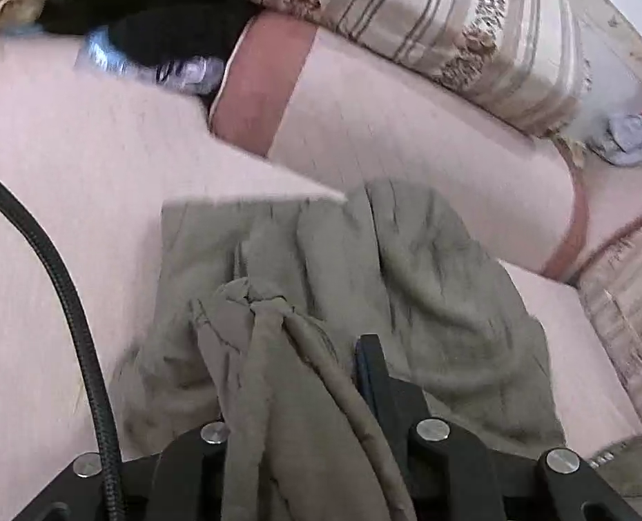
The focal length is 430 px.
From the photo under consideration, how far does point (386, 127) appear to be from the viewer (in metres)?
0.650

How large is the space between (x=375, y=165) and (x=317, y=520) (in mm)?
643

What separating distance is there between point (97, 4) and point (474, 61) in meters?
0.656

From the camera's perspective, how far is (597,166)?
91.4 centimetres

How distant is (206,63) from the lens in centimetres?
62.6

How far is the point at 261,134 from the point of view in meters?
0.632

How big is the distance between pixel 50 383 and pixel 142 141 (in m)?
0.343

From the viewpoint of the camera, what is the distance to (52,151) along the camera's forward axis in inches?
16.12

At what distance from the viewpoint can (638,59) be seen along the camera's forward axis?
2.607 ft

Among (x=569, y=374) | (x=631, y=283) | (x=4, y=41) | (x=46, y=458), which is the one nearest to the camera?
(x=46, y=458)

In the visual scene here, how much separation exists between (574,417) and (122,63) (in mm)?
893

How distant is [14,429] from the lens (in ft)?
0.738

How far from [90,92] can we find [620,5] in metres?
1.147

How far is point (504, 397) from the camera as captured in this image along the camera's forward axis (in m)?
0.336

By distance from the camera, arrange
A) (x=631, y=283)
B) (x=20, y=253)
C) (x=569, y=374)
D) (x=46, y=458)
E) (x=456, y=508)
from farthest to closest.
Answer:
1. (x=631, y=283)
2. (x=569, y=374)
3. (x=20, y=253)
4. (x=46, y=458)
5. (x=456, y=508)

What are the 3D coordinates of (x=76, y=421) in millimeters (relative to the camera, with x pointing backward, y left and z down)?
(-257, 178, 119)

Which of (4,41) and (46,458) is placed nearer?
(46,458)

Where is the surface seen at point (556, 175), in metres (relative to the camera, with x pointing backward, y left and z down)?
(-0.789, -0.497, -0.175)

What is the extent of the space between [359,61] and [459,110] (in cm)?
20.5

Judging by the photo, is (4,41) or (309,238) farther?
(4,41)

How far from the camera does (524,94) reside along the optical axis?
661mm

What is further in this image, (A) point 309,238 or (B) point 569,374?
(B) point 569,374

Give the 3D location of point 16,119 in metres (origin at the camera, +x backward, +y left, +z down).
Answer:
(-0.405, 0.377, -0.169)
